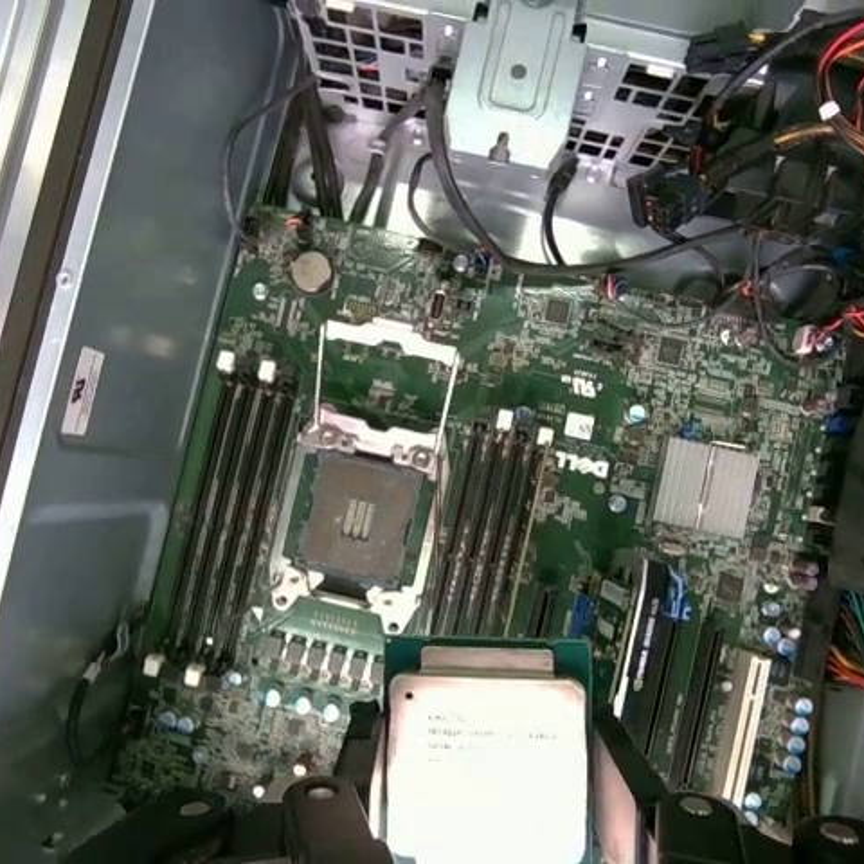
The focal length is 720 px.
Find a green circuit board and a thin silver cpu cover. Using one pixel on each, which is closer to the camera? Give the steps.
Green circuit board: at (560, 405), depth: about 35.0 cm
Thin silver cpu cover: at (488, 769), depth: about 14.6 cm
Depths: 14.6 < 35.0
Closer: thin silver cpu cover
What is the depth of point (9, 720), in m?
0.246
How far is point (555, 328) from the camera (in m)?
0.352
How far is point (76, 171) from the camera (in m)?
0.206
